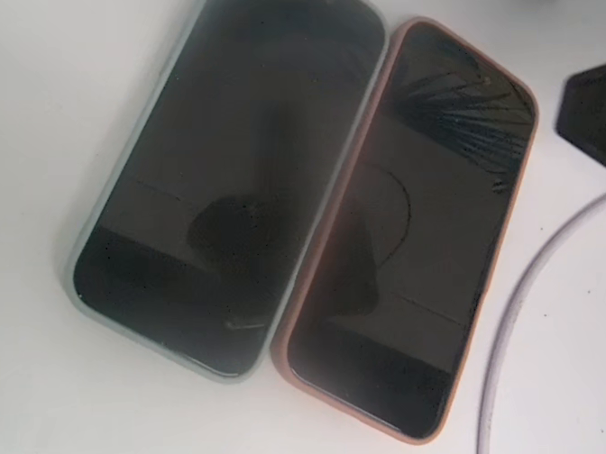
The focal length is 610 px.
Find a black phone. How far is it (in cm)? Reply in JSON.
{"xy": [188, 258], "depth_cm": 20.6}
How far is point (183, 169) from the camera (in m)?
0.209
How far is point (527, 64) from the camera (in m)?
0.277
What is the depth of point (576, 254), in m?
0.272
